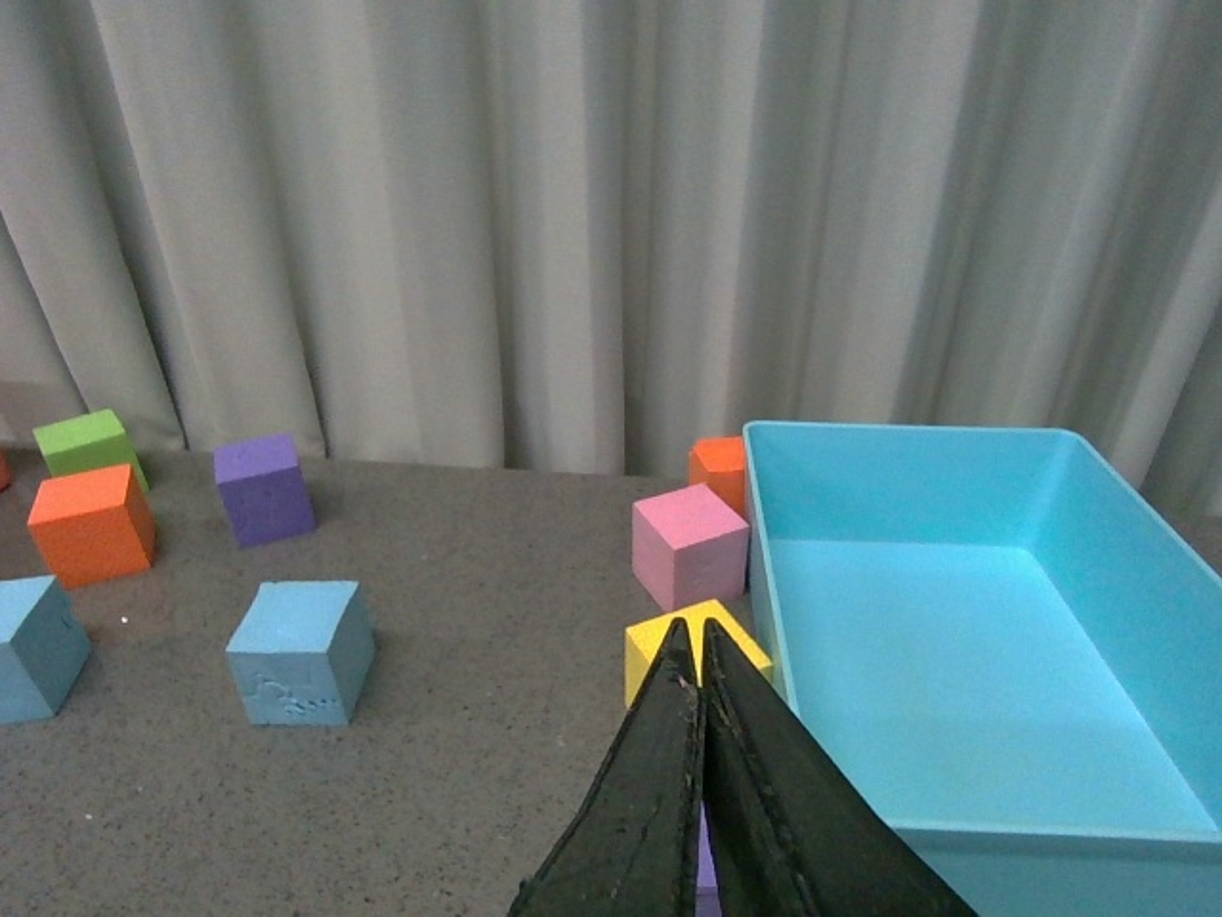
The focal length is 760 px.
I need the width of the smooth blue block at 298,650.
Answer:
86mm, roughly.
